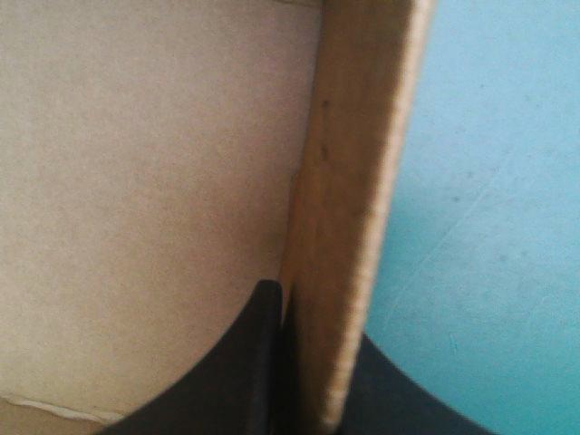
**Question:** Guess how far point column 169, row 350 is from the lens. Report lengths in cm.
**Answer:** 16.6 cm

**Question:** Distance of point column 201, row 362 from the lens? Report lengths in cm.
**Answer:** 8.0 cm

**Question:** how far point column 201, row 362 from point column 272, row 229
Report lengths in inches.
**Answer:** 3.1 in

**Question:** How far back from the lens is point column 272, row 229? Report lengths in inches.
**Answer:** 6.1 in

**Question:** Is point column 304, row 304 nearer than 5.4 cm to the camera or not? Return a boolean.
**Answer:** false

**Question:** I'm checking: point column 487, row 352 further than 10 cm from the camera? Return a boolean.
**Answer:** true

